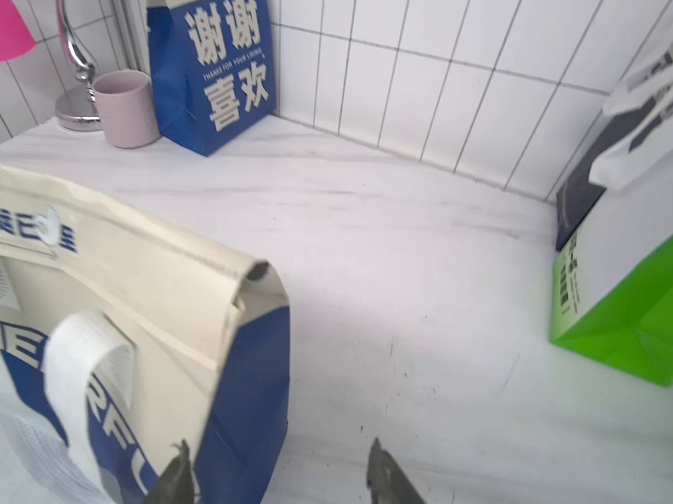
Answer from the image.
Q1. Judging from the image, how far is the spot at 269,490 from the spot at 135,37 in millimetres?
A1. 880

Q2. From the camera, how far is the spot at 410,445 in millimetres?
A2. 327

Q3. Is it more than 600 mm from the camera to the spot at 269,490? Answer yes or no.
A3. no

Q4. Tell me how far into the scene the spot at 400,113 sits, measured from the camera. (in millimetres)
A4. 638

